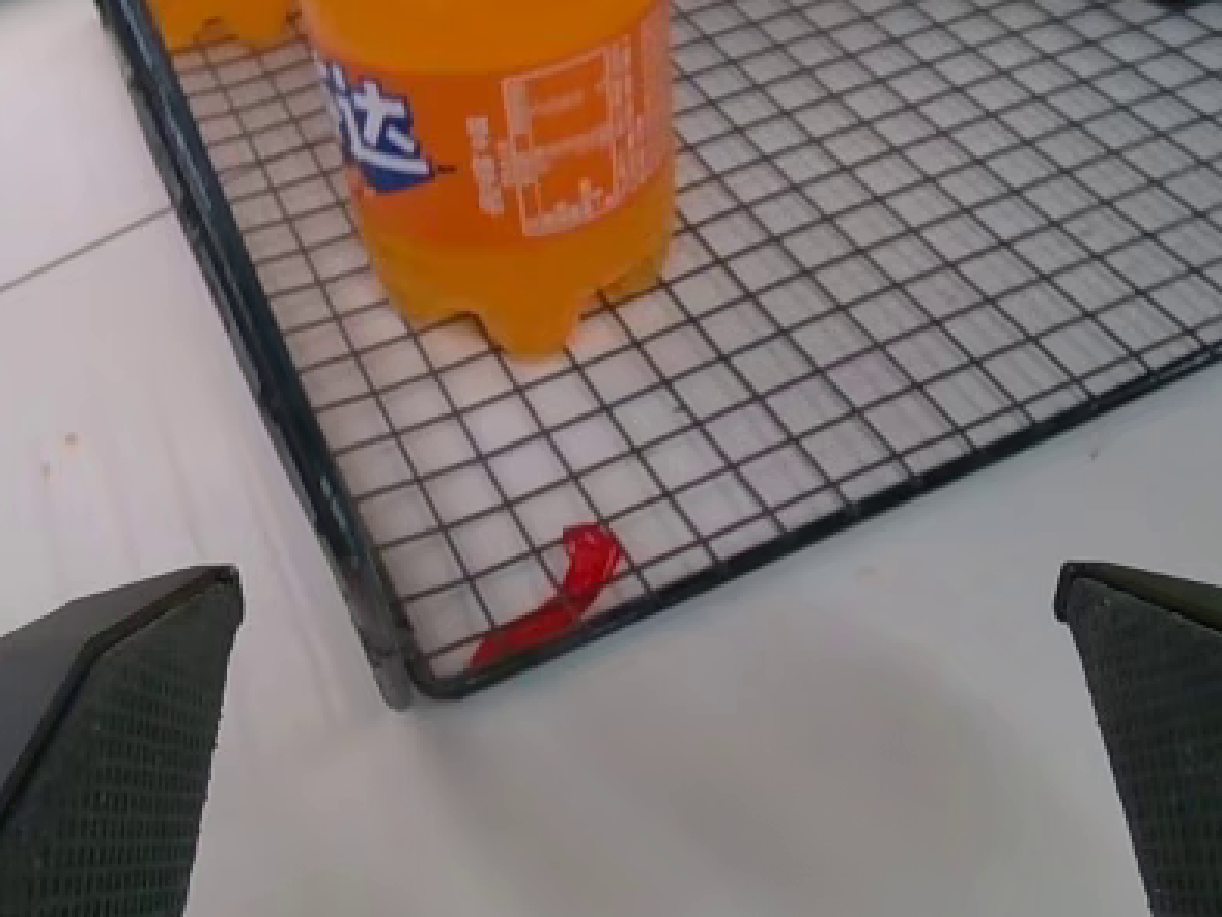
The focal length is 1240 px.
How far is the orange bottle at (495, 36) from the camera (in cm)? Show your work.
True size ≈ 5.7 cm
Edges: (317, 56), (667, 18)
Apparent size = √((667 − 317)² + (56 − 18)²) = 352 px
Depth = focal length × true size / apparent size = 1240 × 5.7 / 352 = 20.1 cm
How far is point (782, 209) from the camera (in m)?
0.265
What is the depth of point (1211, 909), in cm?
8.2
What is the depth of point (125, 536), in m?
0.226
